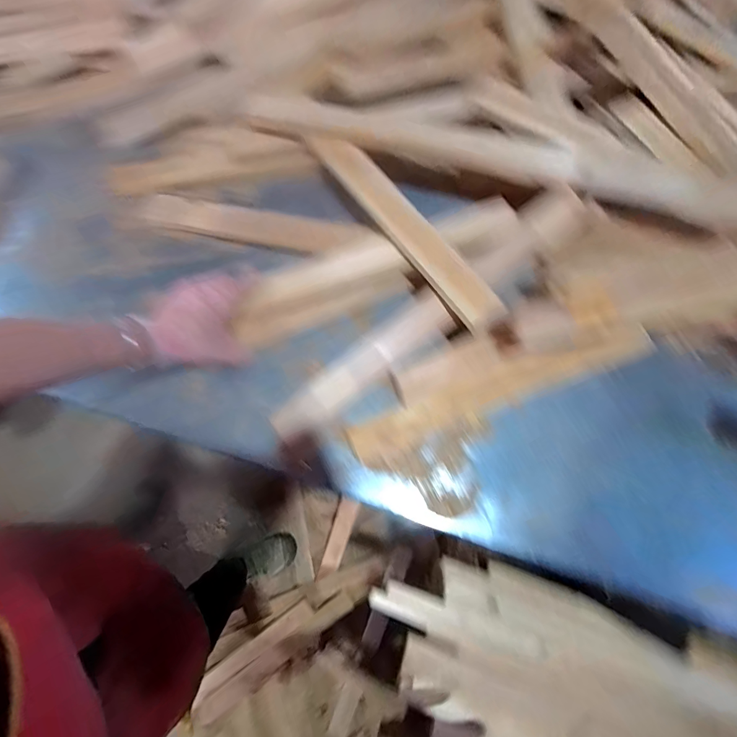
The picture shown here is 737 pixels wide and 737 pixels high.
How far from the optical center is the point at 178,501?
1.214 metres

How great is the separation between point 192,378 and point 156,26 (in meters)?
0.678

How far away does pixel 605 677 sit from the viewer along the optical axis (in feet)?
1.714

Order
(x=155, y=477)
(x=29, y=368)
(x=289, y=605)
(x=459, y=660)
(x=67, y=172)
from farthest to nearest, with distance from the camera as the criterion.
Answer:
(x=155, y=477) → (x=289, y=605) → (x=67, y=172) → (x=459, y=660) → (x=29, y=368)

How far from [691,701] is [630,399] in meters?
0.410

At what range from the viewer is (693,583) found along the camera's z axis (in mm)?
472

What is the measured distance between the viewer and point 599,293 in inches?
17.92

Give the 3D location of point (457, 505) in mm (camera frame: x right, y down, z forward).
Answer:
(117, 179, 486)

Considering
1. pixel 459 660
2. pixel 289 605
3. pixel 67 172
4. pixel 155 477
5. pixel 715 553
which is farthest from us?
pixel 155 477

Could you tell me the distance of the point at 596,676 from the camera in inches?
20.75

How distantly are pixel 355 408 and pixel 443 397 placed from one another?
0.391 feet

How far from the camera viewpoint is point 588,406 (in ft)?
1.742

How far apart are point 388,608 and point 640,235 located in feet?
2.152

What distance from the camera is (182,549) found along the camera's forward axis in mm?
1196

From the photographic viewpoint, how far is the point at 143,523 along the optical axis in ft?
3.818

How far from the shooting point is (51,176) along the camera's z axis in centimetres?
65.8

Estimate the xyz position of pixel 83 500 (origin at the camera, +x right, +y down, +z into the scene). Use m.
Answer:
(-0.867, 0.400, 1.126)

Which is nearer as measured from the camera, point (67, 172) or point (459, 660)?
point (459, 660)

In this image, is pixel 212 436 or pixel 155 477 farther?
pixel 155 477

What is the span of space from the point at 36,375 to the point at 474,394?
487mm

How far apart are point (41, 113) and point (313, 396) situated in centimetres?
78.9

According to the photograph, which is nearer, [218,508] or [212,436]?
[212,436]

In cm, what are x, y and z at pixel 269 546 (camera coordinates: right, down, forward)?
(-30.9, 55.6, 115.8)
